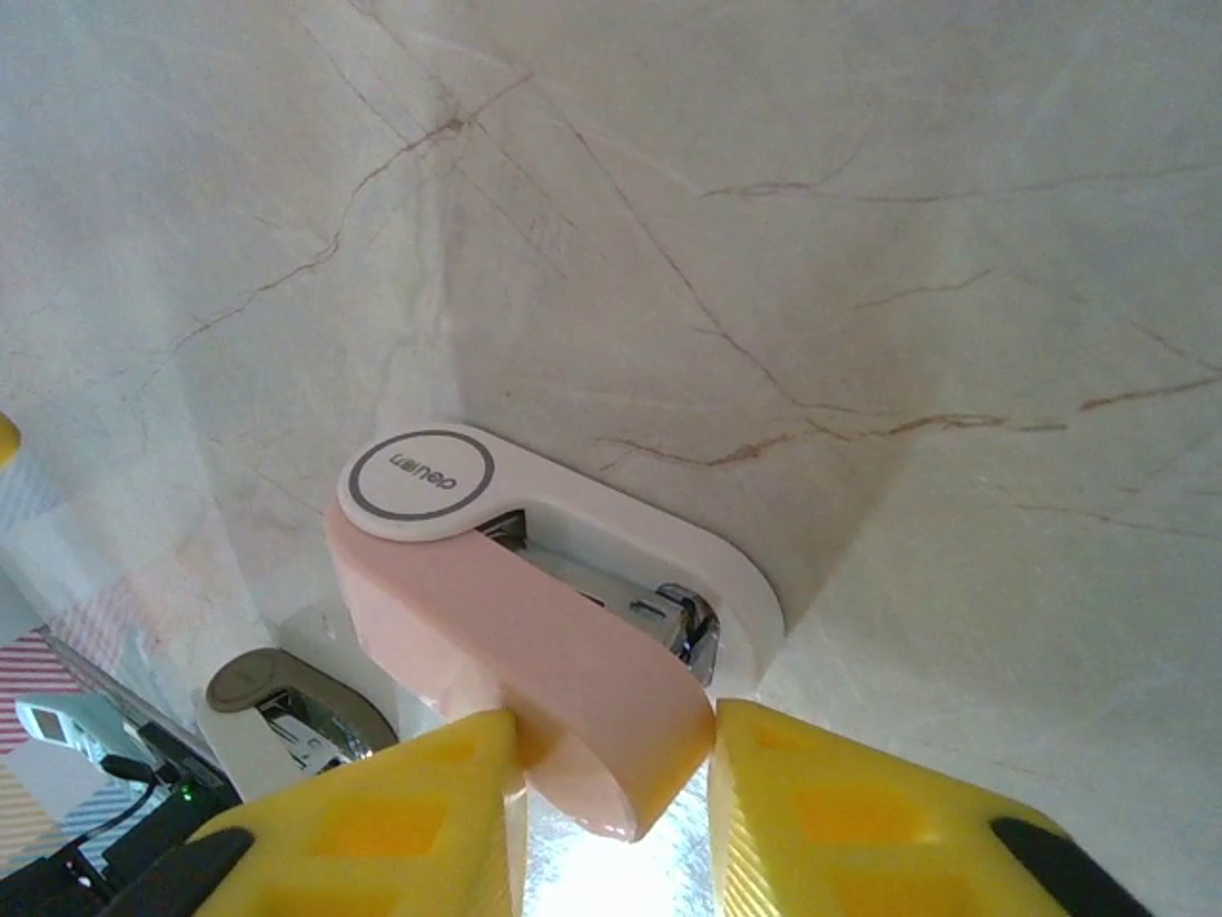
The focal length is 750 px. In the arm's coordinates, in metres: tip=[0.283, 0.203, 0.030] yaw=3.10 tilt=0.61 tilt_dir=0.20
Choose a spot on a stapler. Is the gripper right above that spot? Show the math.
Stapler: at (516, 633)
Going straight down, the gripper lands at: (614, 744)
Error right in the picture ≈ -0.012 m
Error up in the picture ≈ 0.016 m
Picture right, in the arm's axes = (cos(yaw), sin(yaw)) = (cos(3.10), sin(3.10)) = (-0.999, 0.042)
Picture up, in the arm's axes = (-sin(yaw), cos(yaw)) = (-0.042, -0.999)
Move = error right × picture right + error up × picture up = -0.012 × (-0.999, 0.042) + 0.016 × (-0.042, -0.999) = (0.011, -0.016) m
Target = tip + move = (0.283, 0.203) + (0.011, -0.016) = (0.294, 0.187) m
Length of the move = √(0.011² + (-0.016)²) = 0.019 m
Lined up (within 0.02 m)? 0.019 < 0.02, so yes
